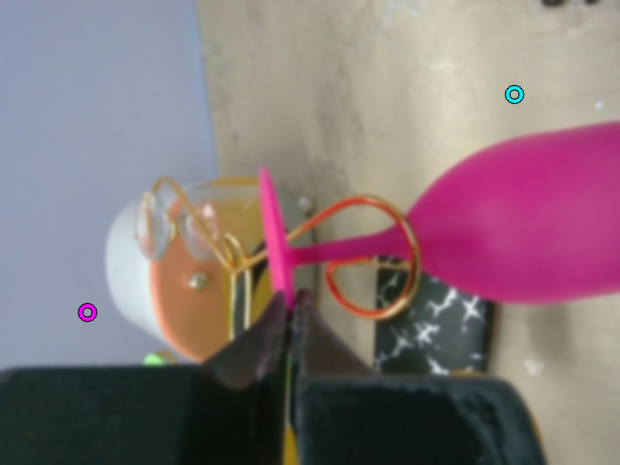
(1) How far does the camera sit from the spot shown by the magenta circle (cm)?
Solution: ~58.6cm
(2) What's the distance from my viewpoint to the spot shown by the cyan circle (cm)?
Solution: ~36.7cm
